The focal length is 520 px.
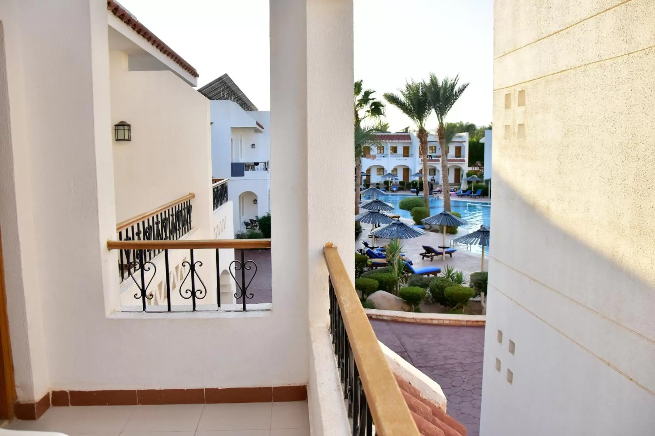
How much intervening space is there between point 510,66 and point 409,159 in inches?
1636

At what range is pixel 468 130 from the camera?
47781 mm

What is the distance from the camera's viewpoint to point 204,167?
8.18 meters

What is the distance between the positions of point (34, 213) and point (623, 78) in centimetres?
410

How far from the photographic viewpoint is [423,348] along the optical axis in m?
9.87

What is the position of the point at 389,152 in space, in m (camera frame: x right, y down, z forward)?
(5.58, -5.91, 46.91)

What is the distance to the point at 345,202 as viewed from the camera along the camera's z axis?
9.86 feet

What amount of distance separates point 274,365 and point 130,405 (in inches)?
37.5

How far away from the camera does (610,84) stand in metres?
3.93

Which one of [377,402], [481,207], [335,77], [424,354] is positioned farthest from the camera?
[481,207]

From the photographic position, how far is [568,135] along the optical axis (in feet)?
14.9

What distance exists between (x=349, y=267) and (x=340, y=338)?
0.69 m

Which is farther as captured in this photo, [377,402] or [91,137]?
[91,137]

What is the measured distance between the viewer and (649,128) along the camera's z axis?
3500 millimetres

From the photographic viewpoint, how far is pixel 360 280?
13.5 meters

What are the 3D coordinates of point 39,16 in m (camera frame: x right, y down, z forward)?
(-1.70, -1.19, 3.09)

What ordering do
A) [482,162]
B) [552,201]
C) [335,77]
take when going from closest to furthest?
[335,77] < [552,201] < [482,162]

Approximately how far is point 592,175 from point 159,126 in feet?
19.0

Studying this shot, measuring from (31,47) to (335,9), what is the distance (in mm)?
1819

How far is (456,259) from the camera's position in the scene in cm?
2011

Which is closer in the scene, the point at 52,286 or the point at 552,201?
the point at 52,286

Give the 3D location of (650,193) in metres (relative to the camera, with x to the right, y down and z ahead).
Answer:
(2.16, -0.16, 3.48)

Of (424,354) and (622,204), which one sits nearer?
(622,204)
